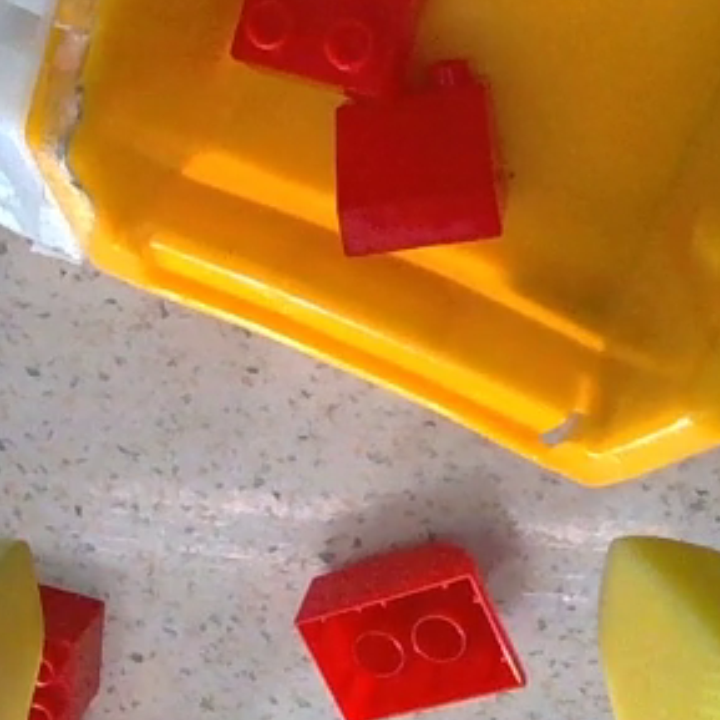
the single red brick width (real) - 0.05 m
